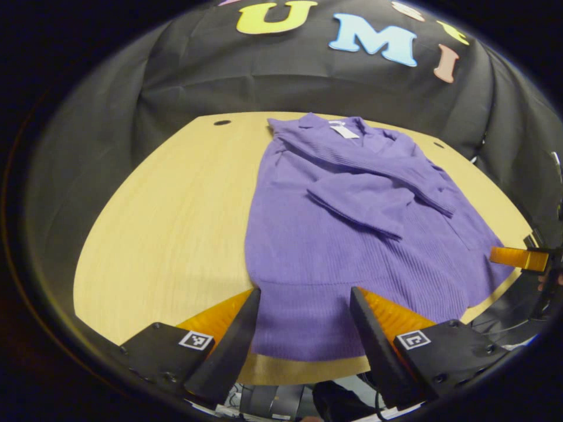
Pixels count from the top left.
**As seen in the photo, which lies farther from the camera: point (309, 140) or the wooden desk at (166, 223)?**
Point (309, 140) lies farther out.

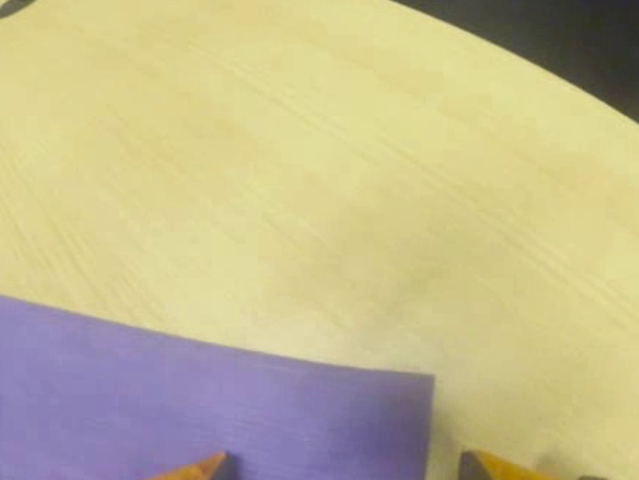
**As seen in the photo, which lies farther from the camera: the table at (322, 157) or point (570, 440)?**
The table at (322, 157) lies farther out.

